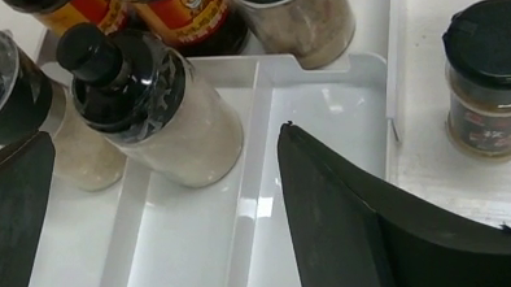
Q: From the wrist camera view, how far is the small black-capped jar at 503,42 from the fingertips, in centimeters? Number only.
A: 14.4
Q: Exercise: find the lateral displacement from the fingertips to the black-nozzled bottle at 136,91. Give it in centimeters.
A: 1.6 left
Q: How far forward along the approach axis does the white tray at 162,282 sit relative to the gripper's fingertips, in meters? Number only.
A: 0.024
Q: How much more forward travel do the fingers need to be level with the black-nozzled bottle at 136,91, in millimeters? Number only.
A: 74
